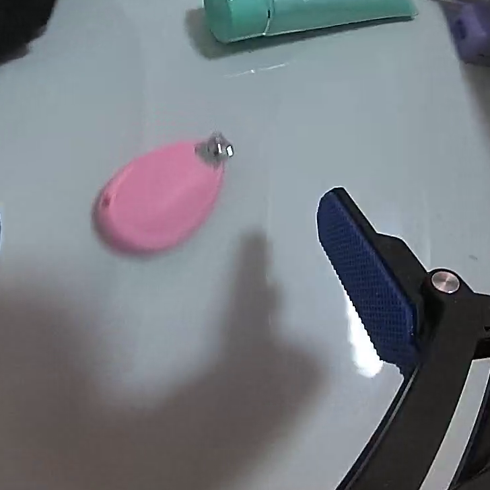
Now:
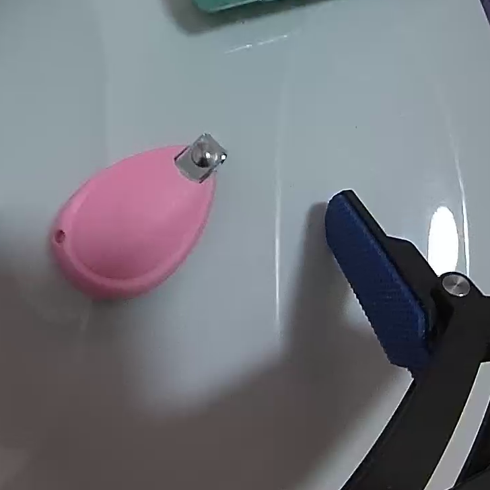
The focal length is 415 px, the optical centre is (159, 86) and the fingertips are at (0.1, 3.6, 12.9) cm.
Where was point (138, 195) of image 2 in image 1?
[167, 174]
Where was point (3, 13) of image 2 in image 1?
[59, 33]
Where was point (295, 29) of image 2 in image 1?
[294, 58]
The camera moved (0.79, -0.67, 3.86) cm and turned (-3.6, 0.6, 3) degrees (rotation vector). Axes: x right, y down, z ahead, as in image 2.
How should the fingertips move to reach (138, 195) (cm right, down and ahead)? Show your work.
Same point in image 1: (167, 174)
Lens distortion: small
Corrected for the turn = (167, 174) rotated by (3.6, -0.6, -3) degrees = (166, 147)
Parallax in y = 147 - 195 = -48 px
Pixels from centre = 147 - 86 = 61 px
Depth = (focal length * move down - pixels from centre * move ahead) / parallax = (415 * (-0.67) - 61 * 3.86) / (-48) = (-278.05 - 235.46) / (-48) = -513.51 / (-48) = 10.7 cm
Right of the camera = (x - centre x) * depth / focal length = (138 - 159) * 10.7 / 415 = -0.5 cm
Down from the camera = (y - centre y) * depth / focal length = (195 - 86) * 10.7 / 415 = 2.8 cm
Offset = (right, down, depth) - fingertips = (-0.5, 2.8, 10.7) - (0.1, 3.6, 12.9) = (-0.6, -0.8, -2.2) cm
Between the fingers? maybe
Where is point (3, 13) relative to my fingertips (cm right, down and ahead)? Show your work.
Same point in image 1: (59, 33)
Lens distortion: too large to triangulate
Depth by eye ~ 13.6 cm
Right of the camera ~ -5.4 cm
Down from the camera ~ -2.6 cm
Offset = (right, down, depth) - fingertips = (-5.4, -2.6, 13.6) - (0.1, 3.6, 12.9) = (-5.5, -6.2, 0.7) cm
Between the fingers? no
